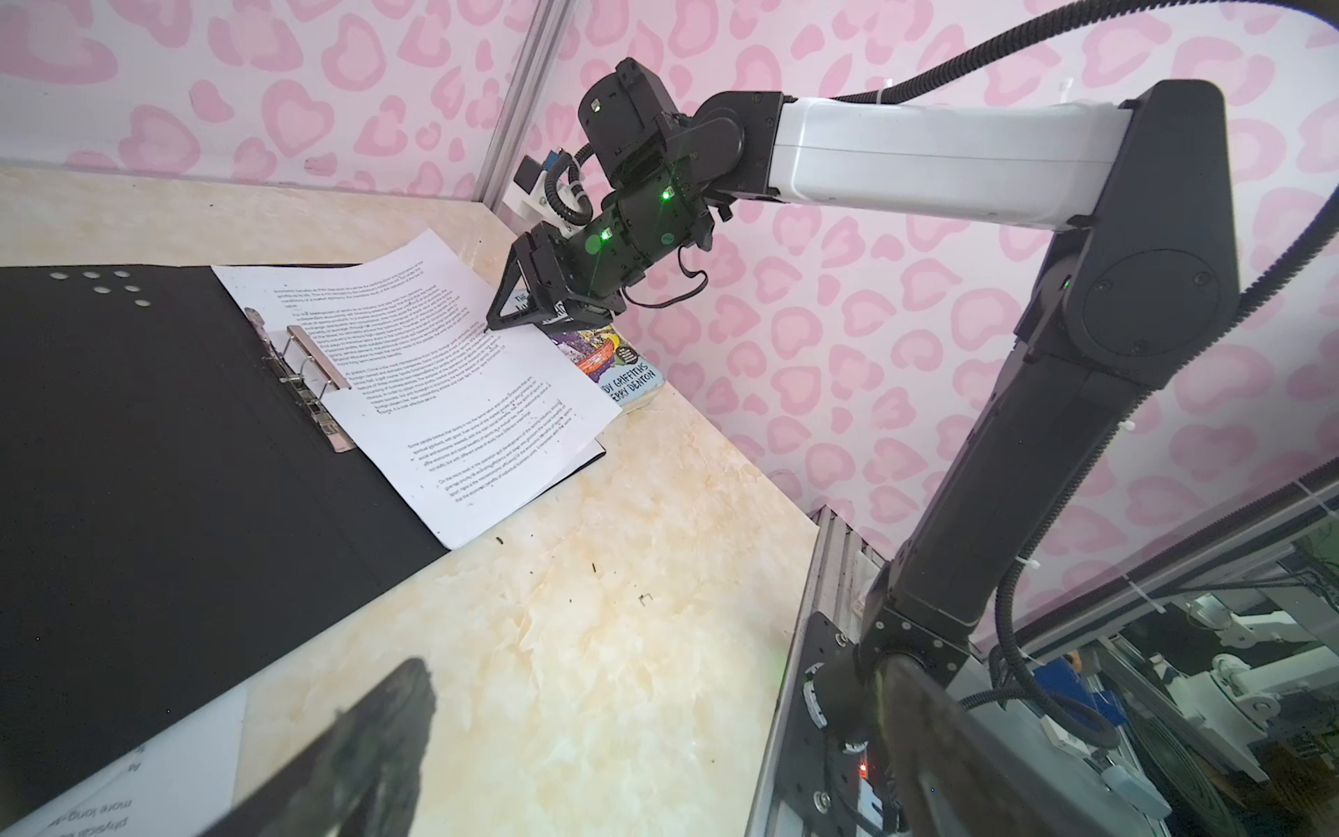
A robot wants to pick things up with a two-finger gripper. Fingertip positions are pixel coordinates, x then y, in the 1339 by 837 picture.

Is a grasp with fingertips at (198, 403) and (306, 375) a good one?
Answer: No

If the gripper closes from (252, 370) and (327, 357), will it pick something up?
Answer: Yes

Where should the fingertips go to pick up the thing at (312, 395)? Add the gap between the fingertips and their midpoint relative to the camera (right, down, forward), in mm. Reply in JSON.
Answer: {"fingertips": [[277, 342], [342, 407]], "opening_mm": 73, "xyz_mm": [-265, -31, 364]}

